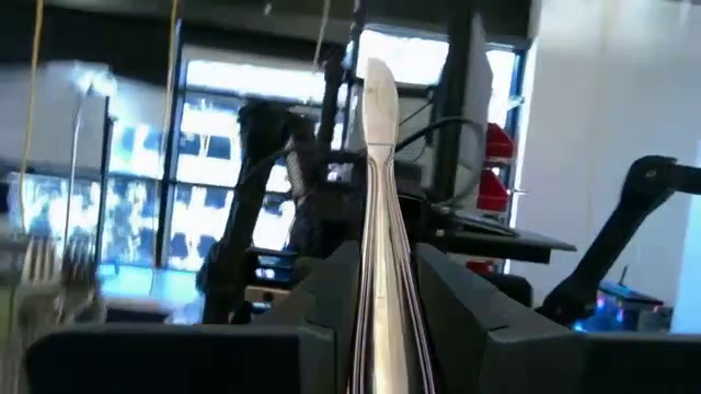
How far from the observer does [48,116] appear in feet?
8.371

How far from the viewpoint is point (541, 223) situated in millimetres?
2573

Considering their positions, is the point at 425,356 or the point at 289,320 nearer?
the point at 289,320

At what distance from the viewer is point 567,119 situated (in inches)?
101.56

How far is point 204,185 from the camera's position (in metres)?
2.988

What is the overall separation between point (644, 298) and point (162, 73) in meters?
3.706

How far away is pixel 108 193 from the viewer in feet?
9.377

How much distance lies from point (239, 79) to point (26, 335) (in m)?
2.935

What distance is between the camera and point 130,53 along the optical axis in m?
2.809

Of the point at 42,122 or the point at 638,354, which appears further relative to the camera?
the point at 42,122

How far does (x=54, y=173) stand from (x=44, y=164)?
8.6cm

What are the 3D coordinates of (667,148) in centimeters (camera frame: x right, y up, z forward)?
(219.5, 36.4, 245.7)

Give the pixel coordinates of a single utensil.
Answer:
(381, 208)

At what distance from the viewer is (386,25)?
296.6cm

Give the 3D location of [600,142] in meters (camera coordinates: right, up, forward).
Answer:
(1.780, 0.414, 2.534)

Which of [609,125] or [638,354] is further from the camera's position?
[609,125]

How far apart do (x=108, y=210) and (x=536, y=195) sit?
10.964 ft

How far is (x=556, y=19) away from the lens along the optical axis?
264.2 centimetres
